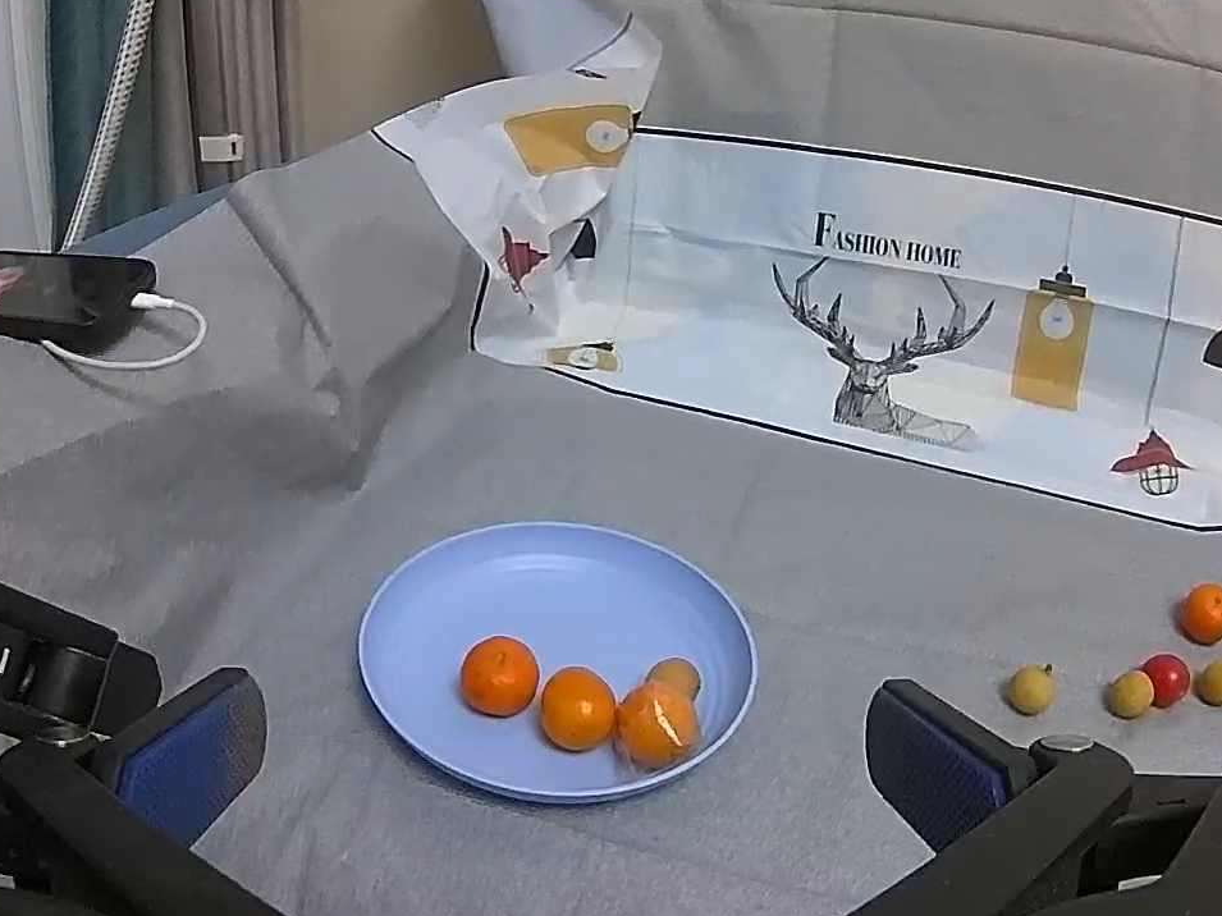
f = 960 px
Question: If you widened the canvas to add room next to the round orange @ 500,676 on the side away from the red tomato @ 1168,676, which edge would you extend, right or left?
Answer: Left

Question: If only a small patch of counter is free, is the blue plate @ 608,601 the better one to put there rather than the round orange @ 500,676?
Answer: No

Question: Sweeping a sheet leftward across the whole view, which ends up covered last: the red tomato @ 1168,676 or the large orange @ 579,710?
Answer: The large orange

